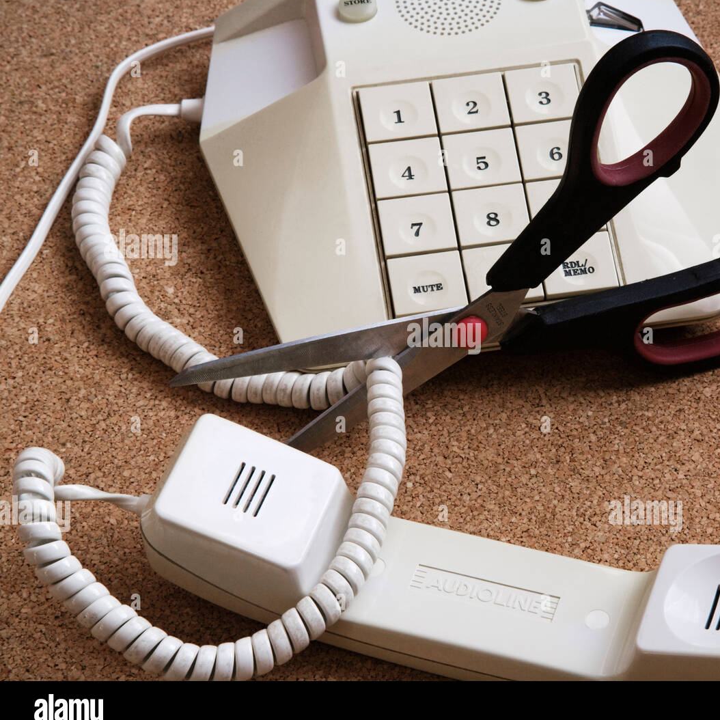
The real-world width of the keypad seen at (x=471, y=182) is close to 7.6 cm.
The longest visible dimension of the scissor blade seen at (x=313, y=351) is 8.9 cm.
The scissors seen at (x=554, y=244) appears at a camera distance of 38.5 cm.
